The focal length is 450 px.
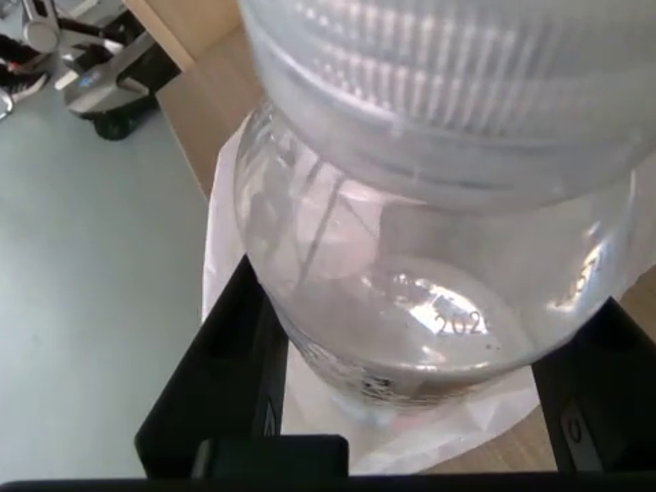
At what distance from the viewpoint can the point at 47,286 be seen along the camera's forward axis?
1670 millimetres

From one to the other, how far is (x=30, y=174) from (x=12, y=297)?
2.264 ft

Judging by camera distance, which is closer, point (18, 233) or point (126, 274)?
point (126, 274)

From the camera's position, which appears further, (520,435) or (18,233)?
(18,233)

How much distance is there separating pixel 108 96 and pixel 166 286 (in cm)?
77.9

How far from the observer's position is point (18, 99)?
256.3cm

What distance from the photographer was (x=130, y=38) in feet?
5.929

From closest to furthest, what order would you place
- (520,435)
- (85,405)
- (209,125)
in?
(520,435), (209,125), (85,405)

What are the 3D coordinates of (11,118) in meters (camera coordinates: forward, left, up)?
(2.516, 1.690, 0.687)

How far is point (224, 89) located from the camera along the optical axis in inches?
19.72

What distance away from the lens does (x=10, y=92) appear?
248.8 centimetres

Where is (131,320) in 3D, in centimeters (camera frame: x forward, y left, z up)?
(143.8, 60.4, -23.0)

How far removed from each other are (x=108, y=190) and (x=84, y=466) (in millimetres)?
1011

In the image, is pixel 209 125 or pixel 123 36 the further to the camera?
pixel 123 36

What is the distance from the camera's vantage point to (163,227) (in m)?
1.589

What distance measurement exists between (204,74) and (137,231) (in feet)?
4.013

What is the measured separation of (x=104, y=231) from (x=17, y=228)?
0.525m

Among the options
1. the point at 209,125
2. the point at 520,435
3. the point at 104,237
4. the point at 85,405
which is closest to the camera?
the point at 520,435

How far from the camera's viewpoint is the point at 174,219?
1.587 m

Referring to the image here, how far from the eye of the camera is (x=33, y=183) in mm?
2075

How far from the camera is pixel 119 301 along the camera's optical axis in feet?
4.916

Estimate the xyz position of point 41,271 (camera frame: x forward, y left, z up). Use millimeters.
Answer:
(1730, 1053, -93)

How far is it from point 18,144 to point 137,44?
41.31 inches
